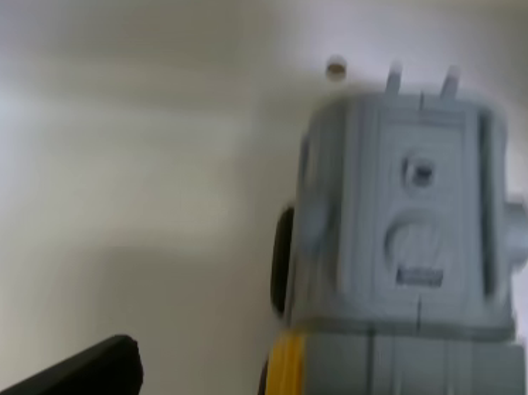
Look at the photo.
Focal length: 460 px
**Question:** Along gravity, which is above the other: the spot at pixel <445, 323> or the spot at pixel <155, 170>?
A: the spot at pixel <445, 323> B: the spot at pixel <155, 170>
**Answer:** A

